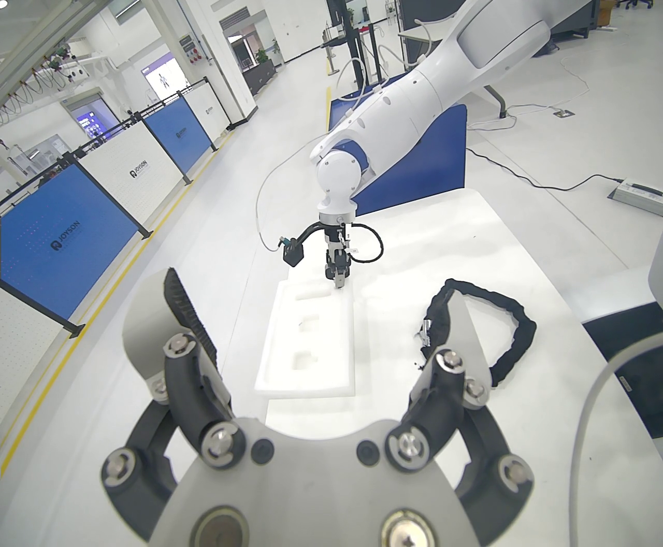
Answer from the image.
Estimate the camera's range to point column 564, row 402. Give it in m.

Around 0.342 metres.

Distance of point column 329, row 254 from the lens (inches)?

That's 21.1 inches.

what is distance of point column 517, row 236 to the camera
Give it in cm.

It's about 128.0 centimetres away.

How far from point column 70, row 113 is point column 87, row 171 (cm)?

I get 316.1 centimetres.

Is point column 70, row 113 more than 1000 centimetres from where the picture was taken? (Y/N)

N

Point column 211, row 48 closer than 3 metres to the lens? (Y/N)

N

